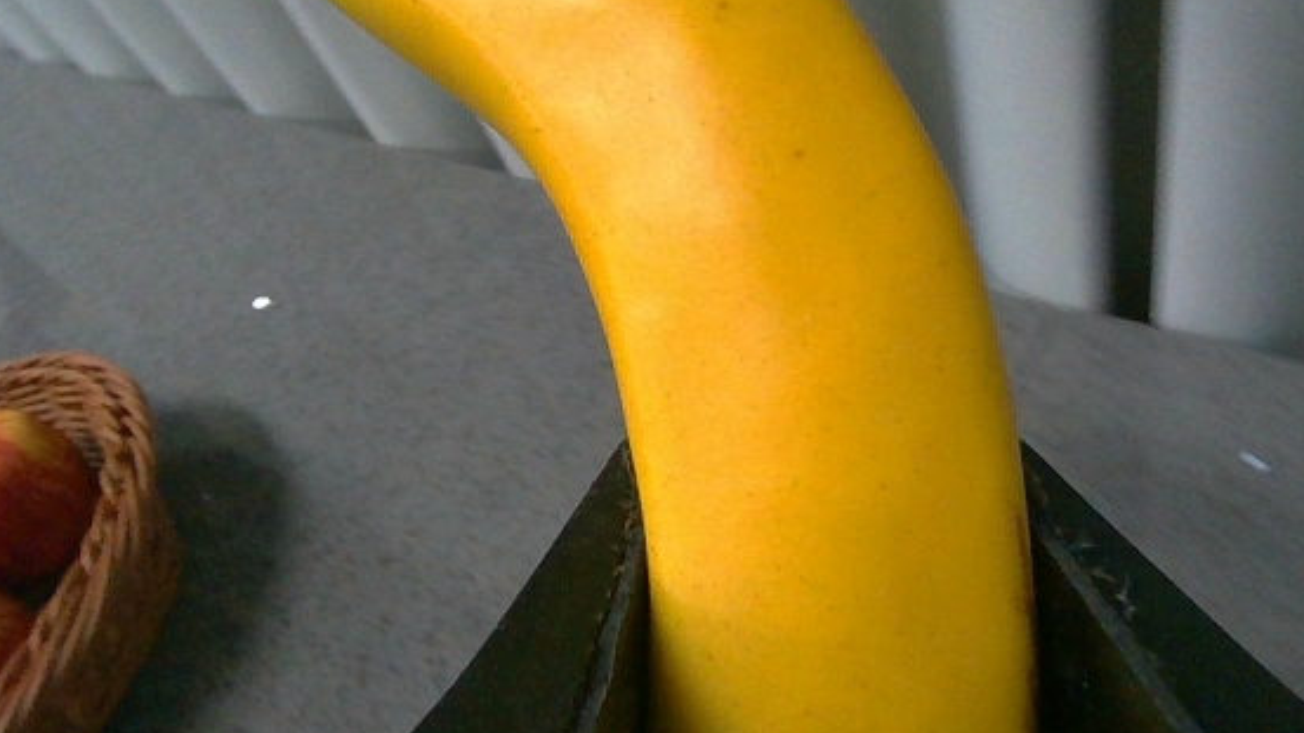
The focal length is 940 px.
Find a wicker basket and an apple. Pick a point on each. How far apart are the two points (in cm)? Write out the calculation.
Wicker basket: at (31, 729), depth ≈ 30.7 cm
Apple: at (22, 481), depth ≈ 37.6 cm
Difference in the image plane ≈ 8.4 cm
Depth difference = 37.6 - 30.7 = 6.9 cm
Straight-line distance = √(difference in the image plane² + depth difference²) = √(8.4² + 6.9²) = 10.9 cm
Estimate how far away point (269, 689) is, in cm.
34.6
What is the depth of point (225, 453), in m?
0.448
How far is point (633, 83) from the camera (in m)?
0.076
